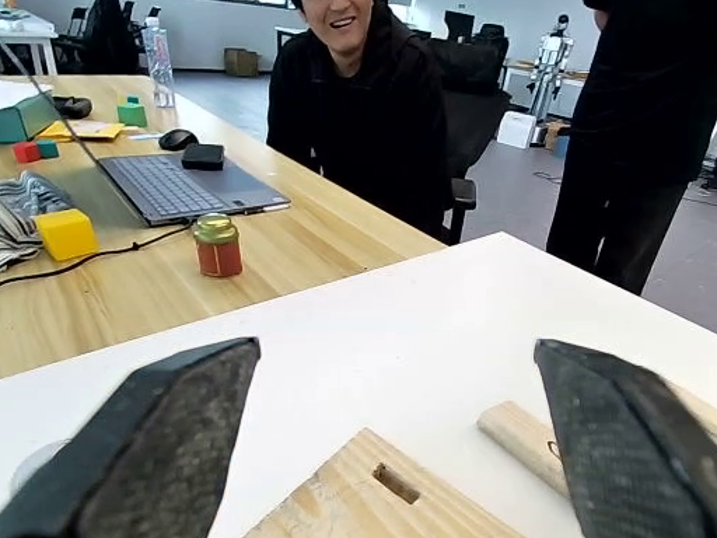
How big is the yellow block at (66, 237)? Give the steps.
True size ≈ 6.2 cm
Edges: (60, 211), (72, 259)
Apparent size = sqrt((72 - 60)^2 + (259 - 211)^2) = 49 px
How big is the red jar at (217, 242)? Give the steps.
True size ≈ 7.8 cm
Edges: (213, 215), (222, 276)
Apparent size = sqrt((222 - 213)^2 + (276 - 215)^2) = 62 px
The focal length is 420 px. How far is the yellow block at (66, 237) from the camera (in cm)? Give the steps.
Depth = focal length * true size / apparent size = 420 * 6.2 / 49 = 53.1 cm
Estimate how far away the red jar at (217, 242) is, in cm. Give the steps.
Depth = focal length * true size / apparent size = 420 * 7.8 / 62 = 52.8 cm
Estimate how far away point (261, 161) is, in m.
0.969
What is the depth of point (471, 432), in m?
0.378
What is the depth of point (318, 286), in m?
0.535
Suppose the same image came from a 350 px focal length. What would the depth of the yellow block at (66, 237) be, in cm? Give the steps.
Depth = focal length * true size / apparent size = 350 * 6.2 / 49 = 44.3 cm
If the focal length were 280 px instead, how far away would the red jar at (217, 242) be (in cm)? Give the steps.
Depth = focal length * true size / apparent size = 280 * 7.8 / 62 = 35.2 cm
